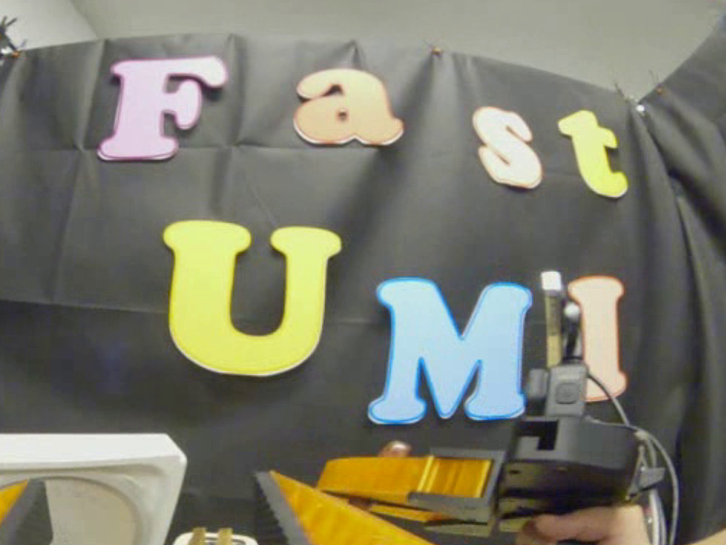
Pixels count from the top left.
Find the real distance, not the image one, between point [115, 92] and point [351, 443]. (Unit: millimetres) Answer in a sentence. The distance from point [115, 92] to point [351, 443] is 1085 mm.
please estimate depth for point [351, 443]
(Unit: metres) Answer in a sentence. The range from the camera to point [351, 443] is 0.880 m.
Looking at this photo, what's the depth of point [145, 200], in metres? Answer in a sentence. Point [145, 200] sits 0.899 m from the camera.
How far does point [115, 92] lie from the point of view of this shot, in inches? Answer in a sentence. The distance from the camera to point [115, 92] is 37.7 in.
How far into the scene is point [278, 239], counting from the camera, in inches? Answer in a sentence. The camera sees point [278, 239] at a depth of 36.8 in.
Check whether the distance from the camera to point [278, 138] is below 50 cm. no
